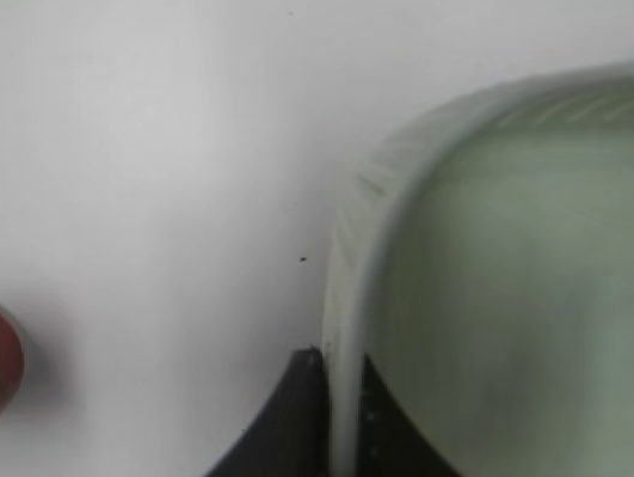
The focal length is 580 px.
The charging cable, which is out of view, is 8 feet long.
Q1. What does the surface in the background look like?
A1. It is a plain, pale whitish-grey surface with a few tiny dark specks.

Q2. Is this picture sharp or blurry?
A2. The picture is rather blurry, with soft edges and little fine detail.

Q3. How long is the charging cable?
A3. 8 feet

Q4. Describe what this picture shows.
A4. A close-up of a pale green container with a rounded rim on a whitish surface, with part of a dark red rounded object at the left edge and black gripper parts at the bottom.

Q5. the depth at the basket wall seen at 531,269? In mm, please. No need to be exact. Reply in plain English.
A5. Relative to the camera, the basket wall seen at 531,269 sits at a depth of 189 mm.

